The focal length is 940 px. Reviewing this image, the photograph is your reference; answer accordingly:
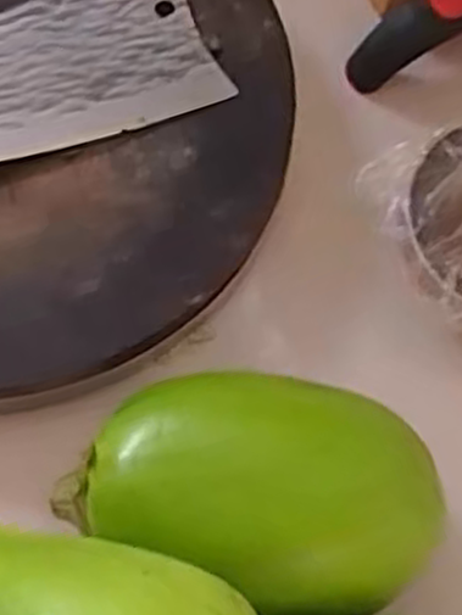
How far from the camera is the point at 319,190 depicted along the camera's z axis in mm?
583

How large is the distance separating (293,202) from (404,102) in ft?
0.300

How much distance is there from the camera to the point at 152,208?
1.652 feet

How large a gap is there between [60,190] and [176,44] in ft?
0.357

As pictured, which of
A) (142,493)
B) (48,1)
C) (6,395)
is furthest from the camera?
(48,1)

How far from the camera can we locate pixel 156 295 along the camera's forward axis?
19.18 inches

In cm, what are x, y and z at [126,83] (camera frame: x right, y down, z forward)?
(-5.8, -12.4, 52.0)

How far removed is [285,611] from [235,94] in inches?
10.92

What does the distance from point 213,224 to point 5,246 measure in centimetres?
11.0

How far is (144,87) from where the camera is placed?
521 mm

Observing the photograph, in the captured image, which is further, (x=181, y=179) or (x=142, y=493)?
(x=181, y=179)

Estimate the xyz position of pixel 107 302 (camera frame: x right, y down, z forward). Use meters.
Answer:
(-0.064, -0.003, 0.485)

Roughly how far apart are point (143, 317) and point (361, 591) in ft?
0.562

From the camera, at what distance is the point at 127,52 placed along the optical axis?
1.720 feet

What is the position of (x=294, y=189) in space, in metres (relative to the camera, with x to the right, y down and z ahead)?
(0.039, -0.074, 0.586)

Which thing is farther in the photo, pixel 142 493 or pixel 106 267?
pixel 106 267

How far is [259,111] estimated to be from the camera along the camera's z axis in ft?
1.712

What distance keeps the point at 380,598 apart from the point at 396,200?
0.199m

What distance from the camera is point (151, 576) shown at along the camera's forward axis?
0.338 metres

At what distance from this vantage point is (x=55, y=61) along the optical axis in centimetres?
51.8

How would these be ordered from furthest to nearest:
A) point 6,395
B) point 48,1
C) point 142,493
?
point 48,1 > point 6,395 > point 142,493

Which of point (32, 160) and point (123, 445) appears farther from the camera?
point (32, 160)

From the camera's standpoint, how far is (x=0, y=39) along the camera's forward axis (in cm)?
51.9
